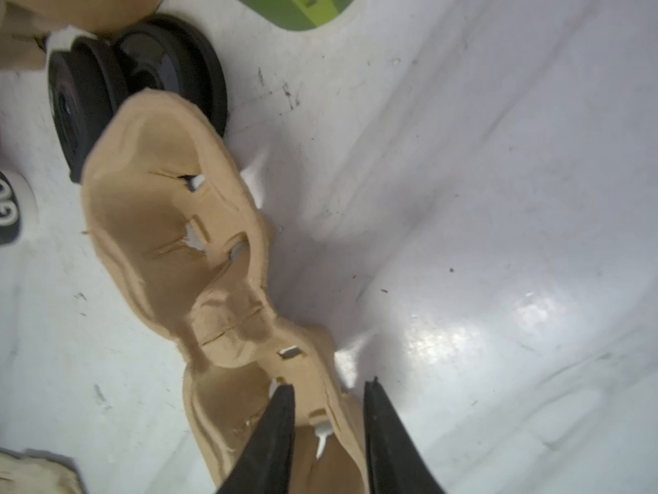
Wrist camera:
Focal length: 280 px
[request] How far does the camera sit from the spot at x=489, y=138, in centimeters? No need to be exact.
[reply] 12 centimeters
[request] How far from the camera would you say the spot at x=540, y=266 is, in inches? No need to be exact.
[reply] 5 inches
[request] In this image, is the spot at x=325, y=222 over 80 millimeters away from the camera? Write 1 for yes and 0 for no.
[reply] 1
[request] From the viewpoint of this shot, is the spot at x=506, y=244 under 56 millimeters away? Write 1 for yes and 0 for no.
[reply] 0
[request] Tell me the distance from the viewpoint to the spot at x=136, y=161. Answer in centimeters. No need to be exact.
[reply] 14 centimeters
